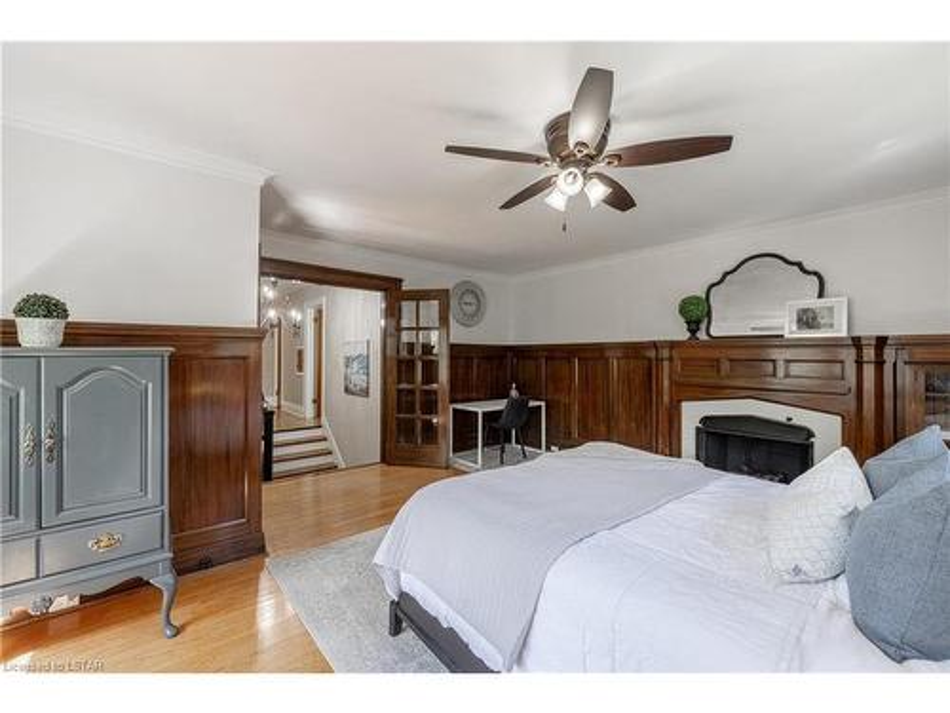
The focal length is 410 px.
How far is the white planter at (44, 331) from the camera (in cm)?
170.6
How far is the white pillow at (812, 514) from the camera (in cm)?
115.1
